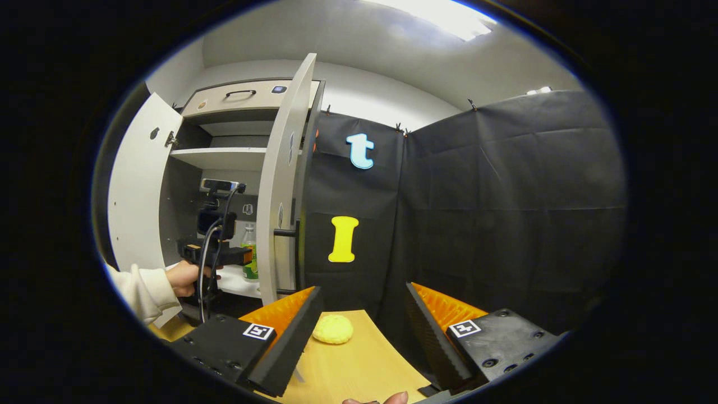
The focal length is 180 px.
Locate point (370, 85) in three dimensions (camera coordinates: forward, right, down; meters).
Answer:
(1.382, 0.103, -1.350)

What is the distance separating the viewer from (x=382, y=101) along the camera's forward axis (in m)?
1.357

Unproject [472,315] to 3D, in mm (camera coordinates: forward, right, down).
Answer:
(72, 67, 73)

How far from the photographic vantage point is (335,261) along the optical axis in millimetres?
1078

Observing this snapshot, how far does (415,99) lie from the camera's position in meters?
1.548

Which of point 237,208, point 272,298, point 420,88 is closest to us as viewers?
point 272,298

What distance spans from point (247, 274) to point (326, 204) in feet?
2.230

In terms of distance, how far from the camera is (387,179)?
1220 mm

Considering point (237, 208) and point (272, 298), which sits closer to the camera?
point (272, 298)

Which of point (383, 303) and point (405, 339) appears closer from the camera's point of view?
point (405, 339)

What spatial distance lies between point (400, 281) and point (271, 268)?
3.535ft

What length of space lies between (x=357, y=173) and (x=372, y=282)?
0.853 m

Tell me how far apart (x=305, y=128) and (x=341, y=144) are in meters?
0.712

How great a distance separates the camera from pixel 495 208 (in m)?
0.594

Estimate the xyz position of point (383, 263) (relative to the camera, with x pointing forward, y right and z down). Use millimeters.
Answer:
(1190, 163, 452)

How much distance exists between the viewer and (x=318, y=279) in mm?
1034

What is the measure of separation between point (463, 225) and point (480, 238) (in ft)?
0.401

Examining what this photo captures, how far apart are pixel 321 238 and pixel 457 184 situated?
2.756 feet

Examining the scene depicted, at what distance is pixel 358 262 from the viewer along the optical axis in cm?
112.9

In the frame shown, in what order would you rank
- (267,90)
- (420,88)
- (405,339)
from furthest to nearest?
(420,88) > (405,339) > (267,90)

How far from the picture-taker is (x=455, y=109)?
1805 mm

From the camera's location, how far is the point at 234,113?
0.391m

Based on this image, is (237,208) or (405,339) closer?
(237,208)
